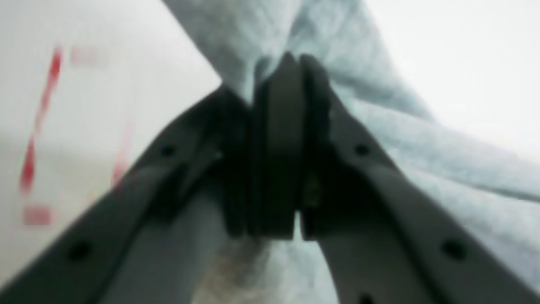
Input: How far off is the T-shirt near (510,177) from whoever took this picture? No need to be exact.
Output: 36 cm
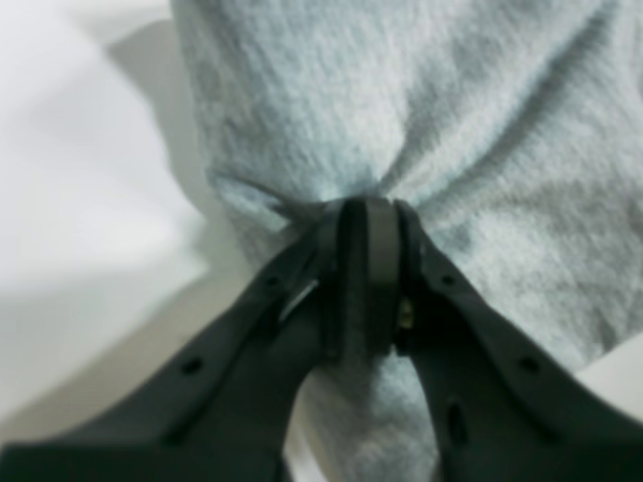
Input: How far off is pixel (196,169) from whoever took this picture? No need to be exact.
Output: 12 cm
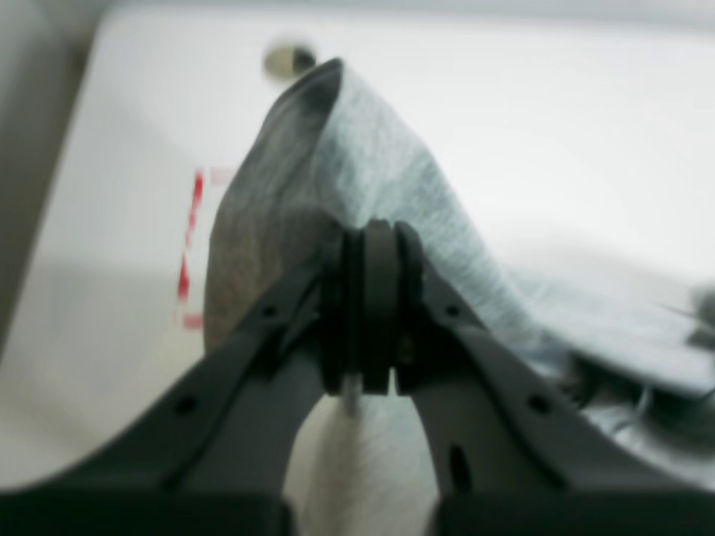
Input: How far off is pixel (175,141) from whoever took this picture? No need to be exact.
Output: 48 cm
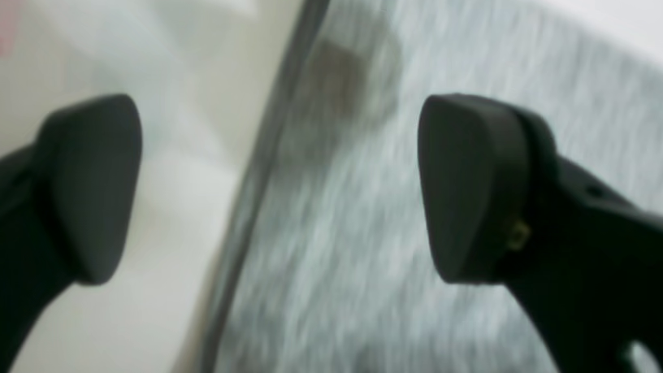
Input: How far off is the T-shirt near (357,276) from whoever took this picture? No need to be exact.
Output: 14 cm
